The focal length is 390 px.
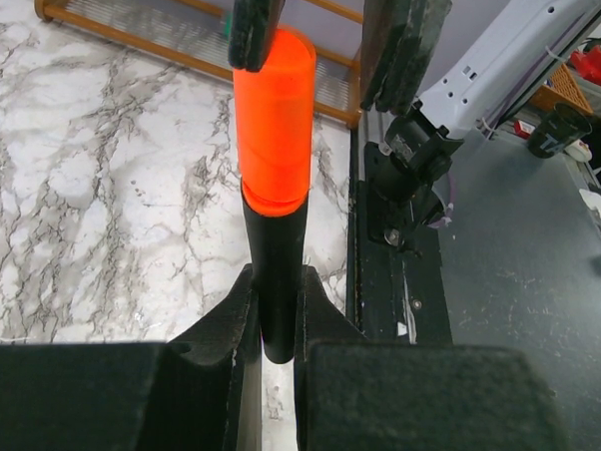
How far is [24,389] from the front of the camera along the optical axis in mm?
32

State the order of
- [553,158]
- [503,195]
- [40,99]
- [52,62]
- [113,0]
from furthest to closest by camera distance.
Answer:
1. [553,158]
2. [503,195]
3. [113,0]
4. [52,62]
5. [40,99]

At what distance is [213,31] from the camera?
0.682m

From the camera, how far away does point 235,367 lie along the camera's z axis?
62 millimetres

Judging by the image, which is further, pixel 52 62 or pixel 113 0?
pixel 113 0

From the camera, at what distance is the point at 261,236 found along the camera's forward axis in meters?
0.101

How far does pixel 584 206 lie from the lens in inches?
30.92

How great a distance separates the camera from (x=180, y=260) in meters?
0.420

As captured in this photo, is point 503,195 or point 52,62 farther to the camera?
point 503,195

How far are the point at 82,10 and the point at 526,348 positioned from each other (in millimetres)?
810

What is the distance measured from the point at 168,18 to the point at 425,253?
57.2 cm

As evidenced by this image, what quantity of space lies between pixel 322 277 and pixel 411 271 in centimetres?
13.2

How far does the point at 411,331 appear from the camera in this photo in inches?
18.40

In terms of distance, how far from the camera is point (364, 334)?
1.468 feet

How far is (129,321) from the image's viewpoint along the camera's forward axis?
367 millimetres

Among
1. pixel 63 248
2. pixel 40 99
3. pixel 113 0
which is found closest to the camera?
pixel 63 248

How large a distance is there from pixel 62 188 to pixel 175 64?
0.286 m

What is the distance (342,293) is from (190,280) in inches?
6.99

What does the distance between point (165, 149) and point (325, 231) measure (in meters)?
0.233

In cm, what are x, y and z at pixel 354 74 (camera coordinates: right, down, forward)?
(10.1, -28.0, 72.2)

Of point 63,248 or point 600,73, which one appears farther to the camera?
point 600,73

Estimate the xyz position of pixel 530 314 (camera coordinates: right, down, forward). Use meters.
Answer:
(0.329, 0.128, 0.553)

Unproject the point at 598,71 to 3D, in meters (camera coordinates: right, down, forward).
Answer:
(0.927, -0.480, 1.200)
